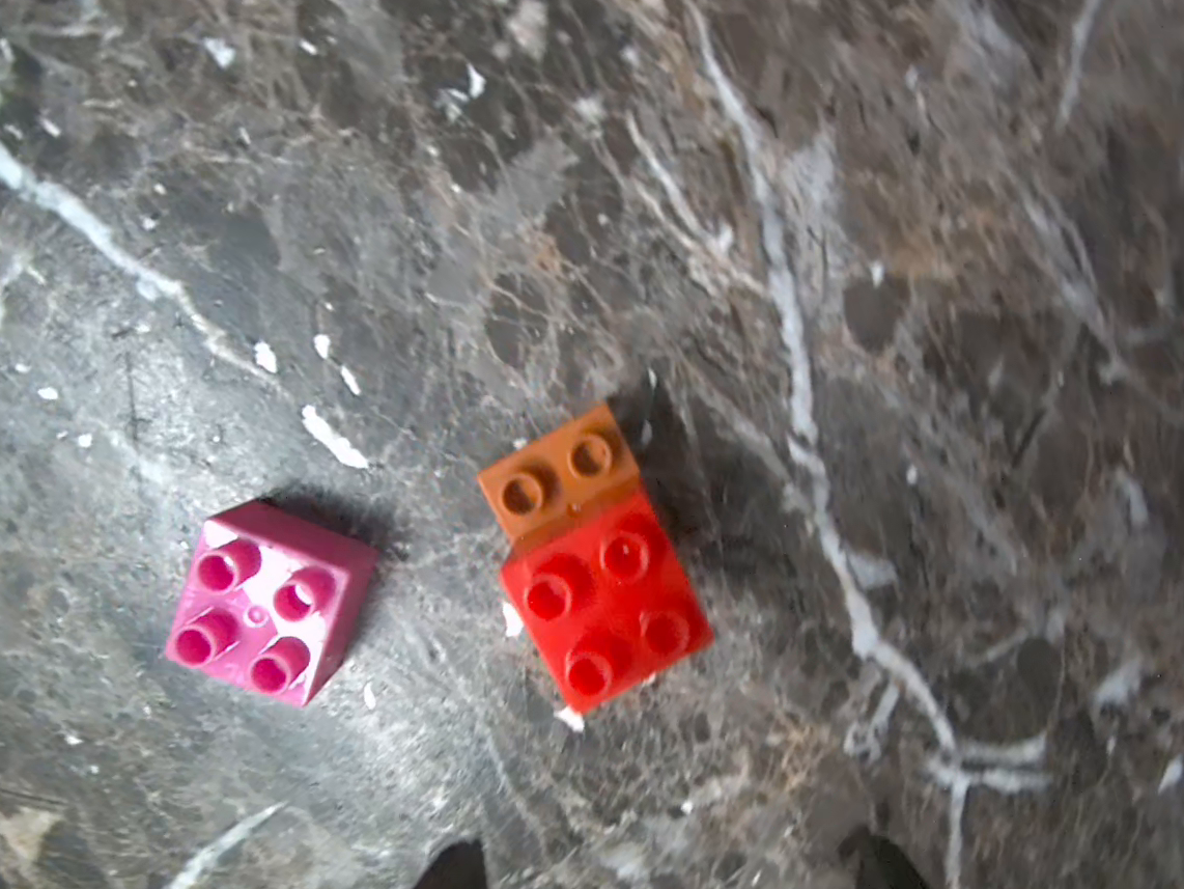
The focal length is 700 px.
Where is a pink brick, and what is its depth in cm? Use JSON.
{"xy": [275, 588], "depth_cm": 15.0}
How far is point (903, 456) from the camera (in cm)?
17.3
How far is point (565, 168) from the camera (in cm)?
15.7
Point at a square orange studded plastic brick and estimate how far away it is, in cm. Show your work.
Pixel: (572, 472)
Edge pixels: (496, 516), (624, 441)
Apparent size = sqrt((624 - 496)**2 + (516 - 441)**2) = 148 px
Real size ~ 3.0 cm
Depth = focal length * real size / apparent size = 700 * 3.0 / 148 = 14.2 cm
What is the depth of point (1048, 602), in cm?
18.1
